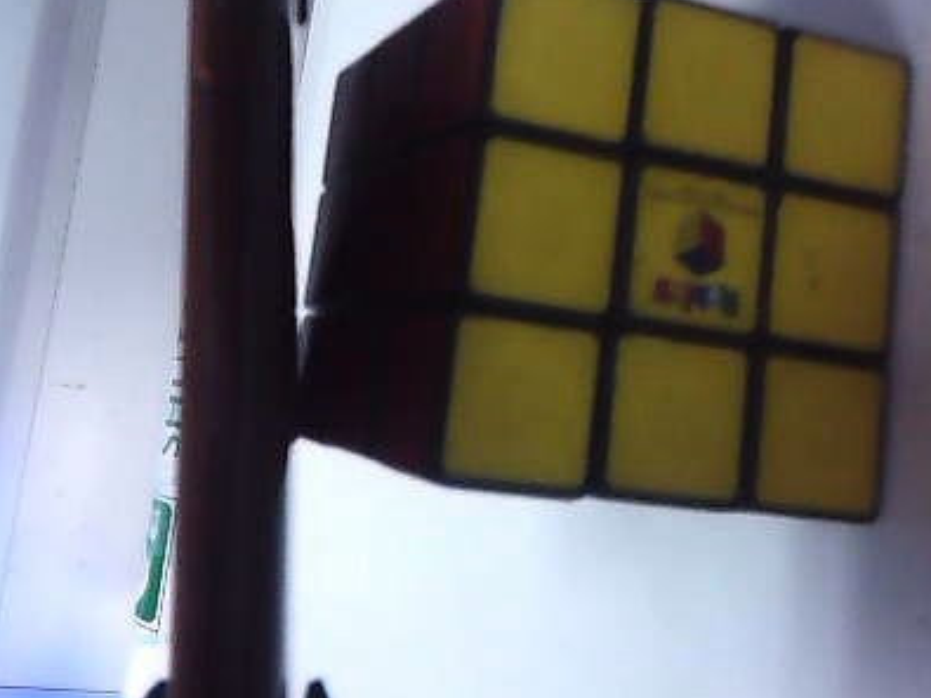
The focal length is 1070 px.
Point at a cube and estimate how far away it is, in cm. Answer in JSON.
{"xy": [606, 220], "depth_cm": 11.8}
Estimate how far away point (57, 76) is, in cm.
61.5
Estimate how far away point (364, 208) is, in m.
0.145
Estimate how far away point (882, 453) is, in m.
0.131
